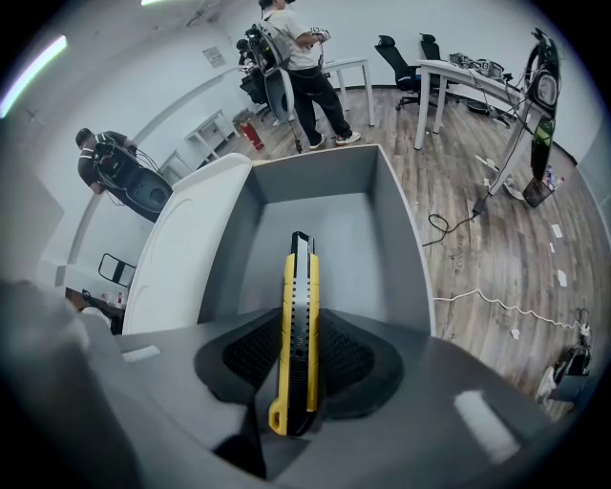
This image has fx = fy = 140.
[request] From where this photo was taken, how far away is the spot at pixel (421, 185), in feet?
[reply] ~2.6 ft.
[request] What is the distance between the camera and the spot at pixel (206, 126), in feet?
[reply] ~6.2 ft.
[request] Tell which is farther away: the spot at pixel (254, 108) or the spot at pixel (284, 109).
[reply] The spot at pixel (254, 108).
